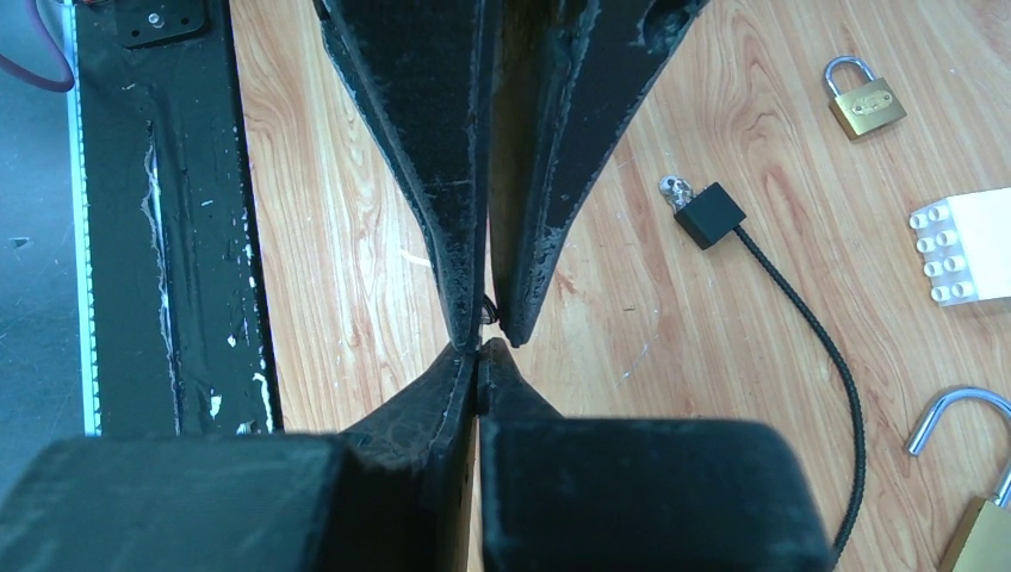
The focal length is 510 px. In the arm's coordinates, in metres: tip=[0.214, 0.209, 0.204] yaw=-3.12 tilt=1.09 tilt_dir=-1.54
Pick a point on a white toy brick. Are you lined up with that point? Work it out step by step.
White toy brick: pixel (960, 225)
Where the gripper would land, going straight down: (480, 344)
Gap right in the picture ≈ 0.275 m
Gap up in the picture ≈ 0.082 m
Picture right, in the arm's axes = (cos(yaw), sin(yaw)) = (cos(-3.12), sin(-3.12)) = (-1.000, -0.022)
Picture up, in the arm's axes = (-sin(yaw), cos(yaw)) = (0.022, -1.000)
Move = gap right · picture right + gap up · picture up = 0.275 · (-1.000, -0.022) + 0.082 · (0.022, -1.000) = (-0.273, -0.088) m
New position = tip + move = (0.214, 0.209) + (-0.273, -0.088) = (-0.059, 0.121) m
Length of the move = √((-0.273)² + (-0.088)²) = 0.287 m
Lined up (within 0.02 m)? 0.287 ≥ 0.02, so no
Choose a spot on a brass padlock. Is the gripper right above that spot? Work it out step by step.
Brass padlock: pixel (864, 107)
Where the gripper would land, going straight down: (480, 344)
Gap right in the picture ≈ 0.246 m
Gap up in the picture ≈ 0.173 m
Picture right, in the arm's axes = (cos(yaw), sin(yaw)) = (cos(-3.12), sin(-3.12)) = (-1.000, -0.022)
Picture up, in the arm's axes = (-sin(yaw), cos(yaw)) = (0.022, -1.000)
Move = gap right · picture right + gap up · picture up = 0.246 · (-1.000, -0.022) + 0.173 · (0.022, -1.000) = (-0.242, -0.178) m
New position = tip + move = (0.214, 0.209) + (-0.242, -0.178) = (-0.028, 0.031) m
Length of the move = √((-0.242)² + (-0.178)²) = 0.300 m
Lined up (within 0.02 m)? 0.300 ≥ 0.02, so no
